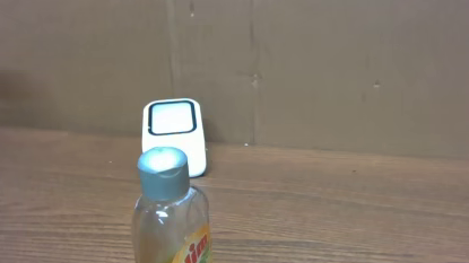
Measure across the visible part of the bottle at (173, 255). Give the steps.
Real size ≈ 5.2 cm
Opposite edges: (135, 259), (212, 251)
Size in the image = sqrt((212 - 135)^2 + (259 - 251)^2) = 77 px
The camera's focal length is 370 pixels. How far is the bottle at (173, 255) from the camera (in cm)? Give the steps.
Distance = focal length * real size / size in the image = 370 * 5.2 / 77 = 25.0 cm
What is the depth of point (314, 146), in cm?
62.9
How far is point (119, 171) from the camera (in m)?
0.581
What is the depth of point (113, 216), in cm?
46.3
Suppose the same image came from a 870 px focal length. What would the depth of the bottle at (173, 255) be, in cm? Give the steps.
Distance = focal length * real size / size in the image = 870 * 5.2 / 77 = 58.8 cm
